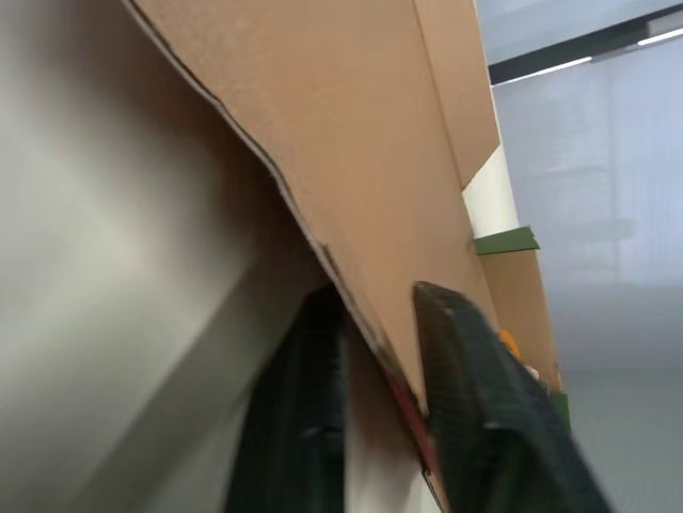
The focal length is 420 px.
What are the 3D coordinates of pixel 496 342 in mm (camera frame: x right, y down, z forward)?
(26, 14, 70)

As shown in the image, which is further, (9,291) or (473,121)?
(473,121)

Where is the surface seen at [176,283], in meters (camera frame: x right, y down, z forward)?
(-0.029, 0.005, 0.072)

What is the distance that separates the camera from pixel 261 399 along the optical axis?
0.065 metres

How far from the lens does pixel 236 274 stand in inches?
3.20

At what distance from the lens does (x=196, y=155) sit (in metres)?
0.074

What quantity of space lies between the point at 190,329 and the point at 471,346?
0.048 m

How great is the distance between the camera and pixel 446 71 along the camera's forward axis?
11.49 inches

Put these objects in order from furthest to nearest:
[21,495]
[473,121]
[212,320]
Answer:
1. [473,121]
2. [212,320]
3. [21,495]

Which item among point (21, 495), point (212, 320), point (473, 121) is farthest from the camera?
point (473, 121)

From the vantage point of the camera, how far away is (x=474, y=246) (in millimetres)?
342

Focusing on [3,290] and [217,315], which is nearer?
[3,290]

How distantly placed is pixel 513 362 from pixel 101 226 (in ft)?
0.223

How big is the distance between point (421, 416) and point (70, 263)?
0.071m

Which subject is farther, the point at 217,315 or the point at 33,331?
the point at 217,315

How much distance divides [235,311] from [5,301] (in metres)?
0.036

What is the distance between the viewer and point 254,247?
8.4 centimetres

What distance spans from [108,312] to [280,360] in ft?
0.090

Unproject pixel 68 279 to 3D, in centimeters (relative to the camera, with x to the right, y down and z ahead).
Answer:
(-3.9, 0.3, 5.9)

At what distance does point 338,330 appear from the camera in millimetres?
72

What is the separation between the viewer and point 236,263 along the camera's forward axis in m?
0.081

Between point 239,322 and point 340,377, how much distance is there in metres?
0.026

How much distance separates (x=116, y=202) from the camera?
0.212ft
